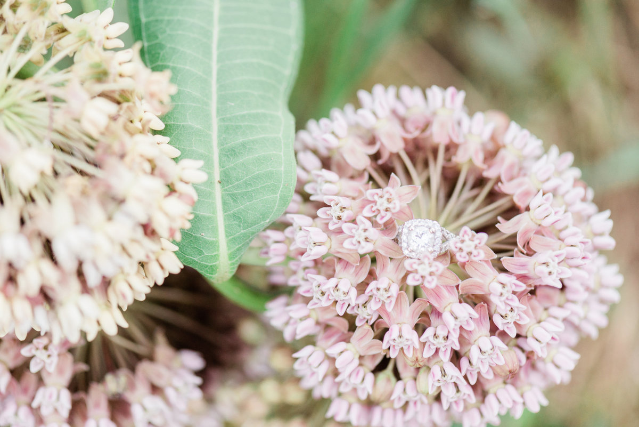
When the green stem seen at x=244, y=294 and the diamond ring seen at x=423, y=238 are compared by camera distance, the farther is the green stem.
From the viewpoint of this photo, the flower stem seen at x=415, y=182 is 0.201 meters away.
The picture puts point x=442, y=114 at a depth of 0.209 meters.
Judging by eye, point x=333, y=196 is 0.190 meters from the camera.
The distance of the green stem seen at x=244, y=294 from the flower stem seen at x=415, y=182 is about 0.052 meters.
